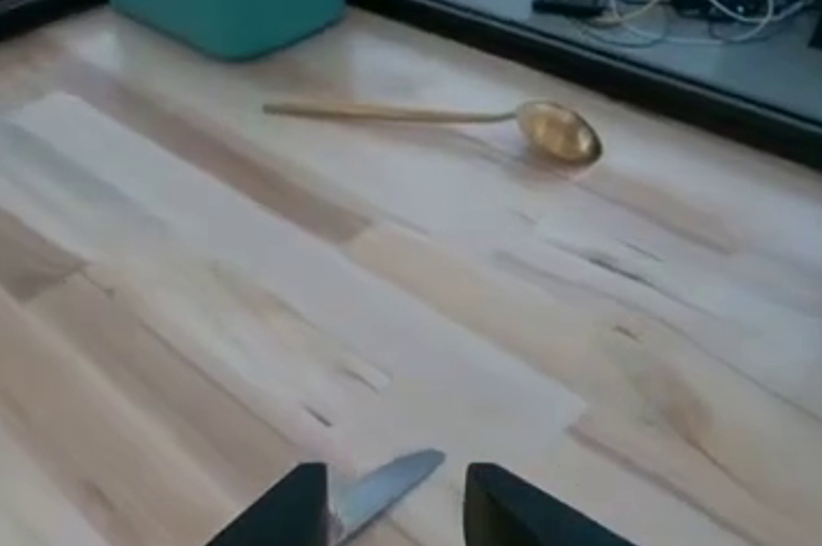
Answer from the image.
Operator: Depth estimate for the silver knife blade at (380, 489), please. Answer in mm.
Robot: Maybe 282 mm.
